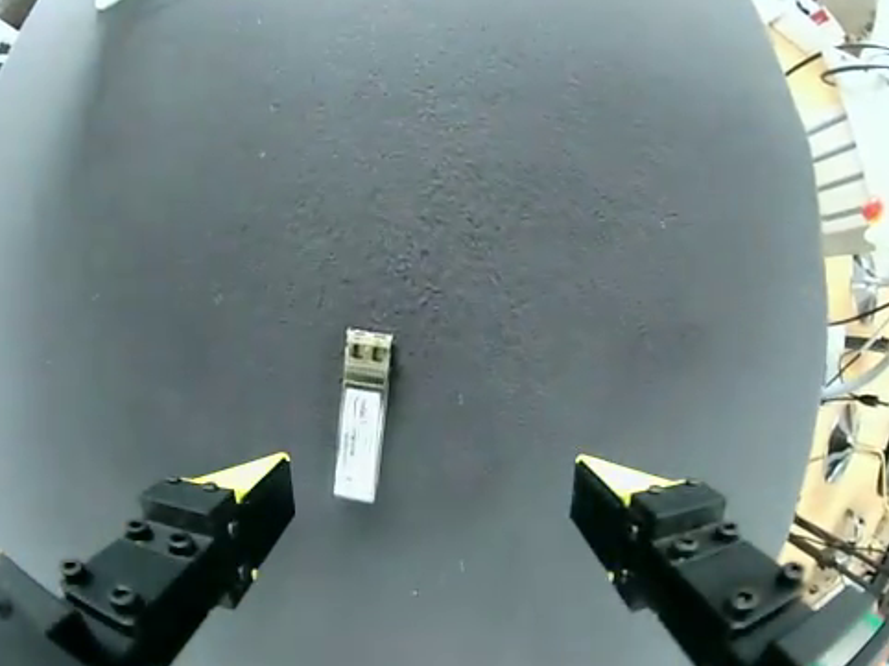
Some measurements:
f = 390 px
What gripper opening do I need for the module at (358,416)?
14 mm

Need depth of the module at (358,416) from the camera.
115 mm

